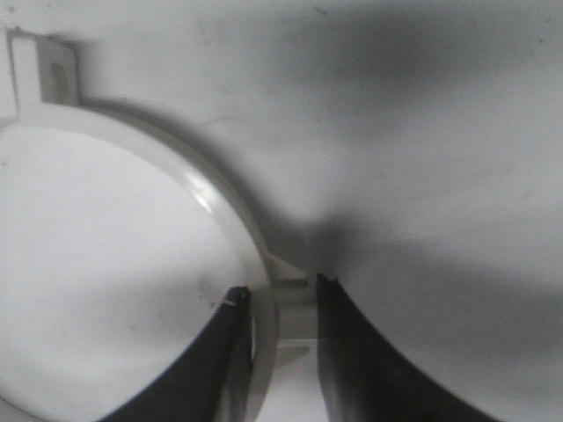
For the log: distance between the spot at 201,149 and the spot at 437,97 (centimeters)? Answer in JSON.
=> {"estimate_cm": 7.1}
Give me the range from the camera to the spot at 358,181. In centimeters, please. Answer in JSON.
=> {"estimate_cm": 13.1}
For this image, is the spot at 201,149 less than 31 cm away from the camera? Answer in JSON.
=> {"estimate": true}
